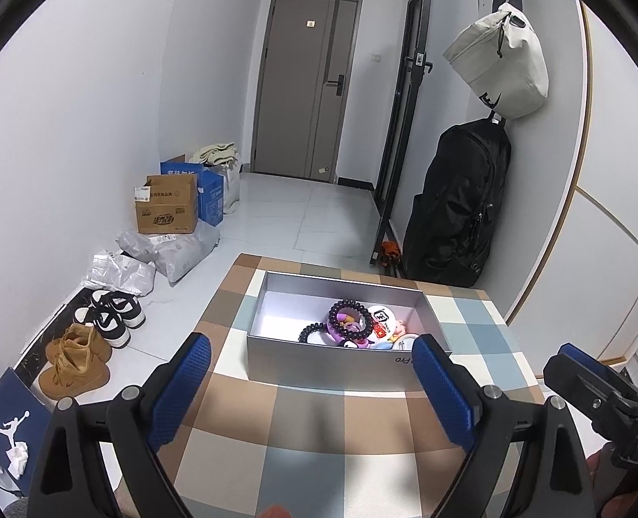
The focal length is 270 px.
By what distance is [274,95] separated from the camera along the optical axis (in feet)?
6.940

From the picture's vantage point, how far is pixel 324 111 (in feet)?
7.148

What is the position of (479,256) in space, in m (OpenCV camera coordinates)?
(0.368, -0.009, 0.527)

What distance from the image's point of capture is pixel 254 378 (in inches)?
8.67

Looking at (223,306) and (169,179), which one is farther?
(169,179)

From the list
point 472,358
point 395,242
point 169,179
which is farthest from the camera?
point 395,242

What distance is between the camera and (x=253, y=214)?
1618mm

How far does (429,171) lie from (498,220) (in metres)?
0.223

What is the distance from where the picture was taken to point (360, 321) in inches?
11.45

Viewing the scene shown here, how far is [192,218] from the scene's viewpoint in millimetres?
1011

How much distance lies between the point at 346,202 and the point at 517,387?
1.946 m

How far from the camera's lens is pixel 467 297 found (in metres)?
0.398

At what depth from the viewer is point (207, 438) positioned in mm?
162

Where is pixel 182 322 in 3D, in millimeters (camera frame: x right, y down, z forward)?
(-455, 210, 783)

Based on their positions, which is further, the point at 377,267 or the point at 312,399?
the point at 377,267

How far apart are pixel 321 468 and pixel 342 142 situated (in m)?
2.514

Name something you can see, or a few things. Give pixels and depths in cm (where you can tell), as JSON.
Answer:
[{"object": "dark bead bracelet", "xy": [350, 318]}, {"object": "pale bag", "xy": [500, 66]}, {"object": "grey box", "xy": [332, 358], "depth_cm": 20.4}, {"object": "black coiled band", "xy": [313, 329]}, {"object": "black backpack", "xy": [457, 214], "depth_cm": 51.7}, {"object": "checked tablecloth", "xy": [306, 425], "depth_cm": 19.2}]

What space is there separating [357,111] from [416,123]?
3.681 ft
